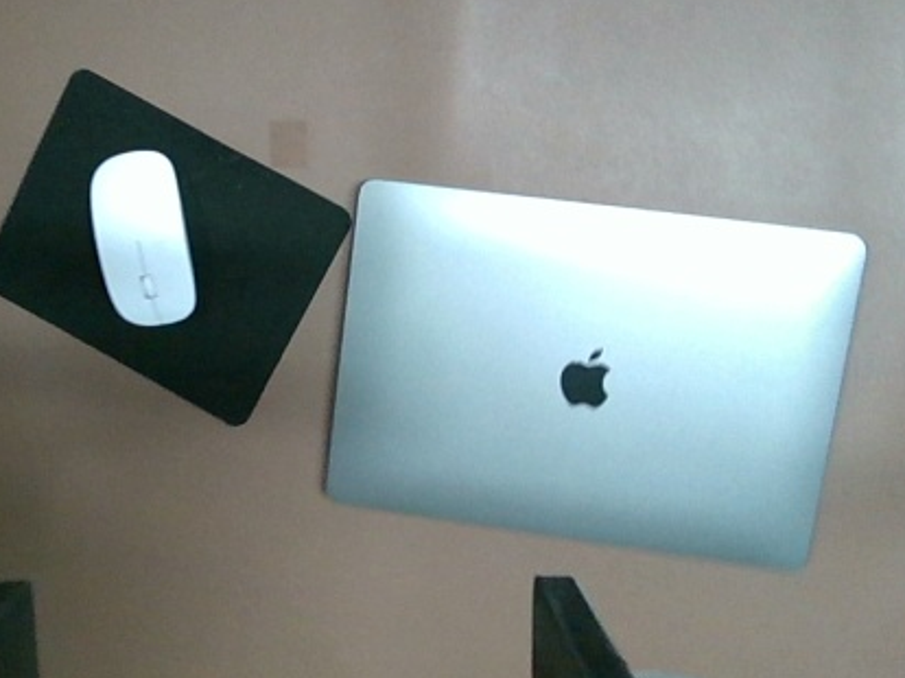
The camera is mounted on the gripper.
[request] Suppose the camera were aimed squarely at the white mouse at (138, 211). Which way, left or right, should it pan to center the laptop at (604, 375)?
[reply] right
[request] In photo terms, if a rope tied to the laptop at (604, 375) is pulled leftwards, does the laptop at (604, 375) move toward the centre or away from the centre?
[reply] toward the centre
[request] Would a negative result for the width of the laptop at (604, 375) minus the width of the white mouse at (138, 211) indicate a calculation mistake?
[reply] yes
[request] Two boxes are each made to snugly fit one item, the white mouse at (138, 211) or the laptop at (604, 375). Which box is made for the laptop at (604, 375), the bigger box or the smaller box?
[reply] the bigger box
